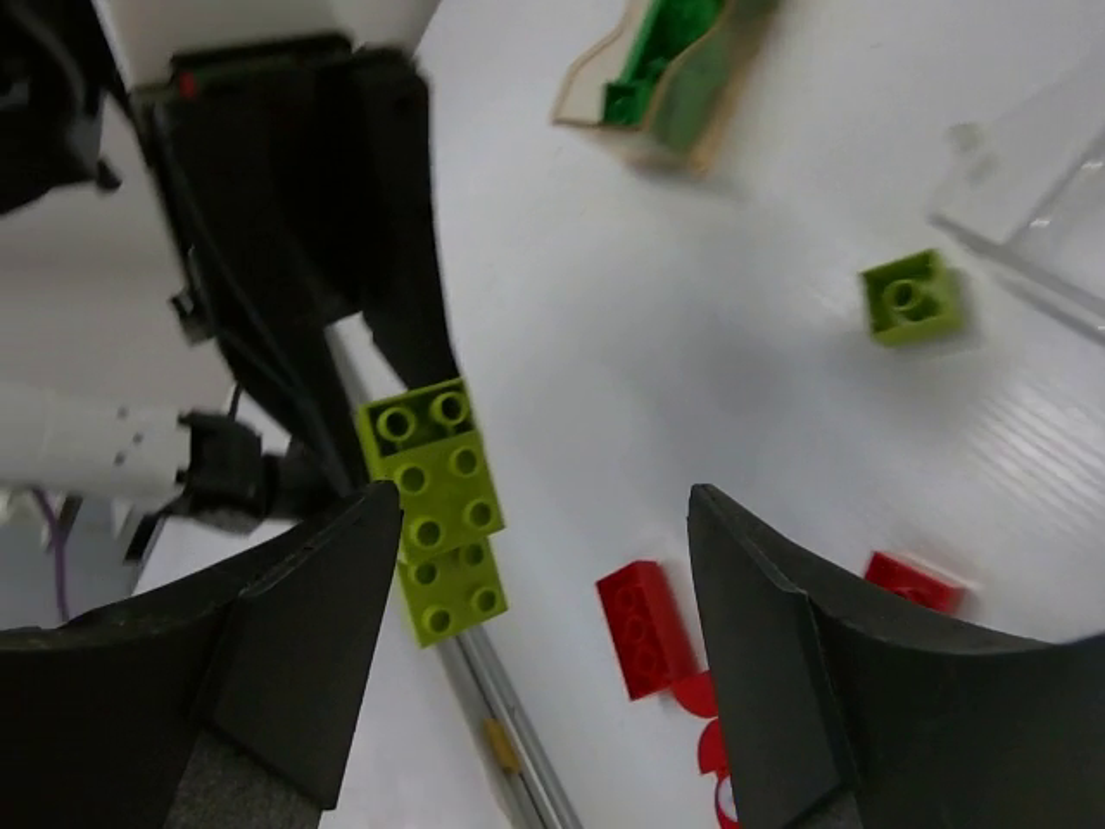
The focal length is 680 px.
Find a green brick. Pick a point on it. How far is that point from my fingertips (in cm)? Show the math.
Where the fingertips would meet: at (541, 497), depth ≈ 14.9 cm
Green brick: at (910, 292), depth ≈ 28.6 cm
Ahead = object depth - fingertip depth = 28.6 - 14.9 = 13.7 cm
Right of the fingertips ≈ 15.2 cm
Down from the fingertips ≈ -6.9 cm
Straight-line distance = sqrt(ahead^2 + right^2 + down^2) = sqrt(13.7^2 + 15.2^2 + (-6.9)^2) = 21.6 cm
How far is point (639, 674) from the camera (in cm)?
34.0
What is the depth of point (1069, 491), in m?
0.249
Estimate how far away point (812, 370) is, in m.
0.328
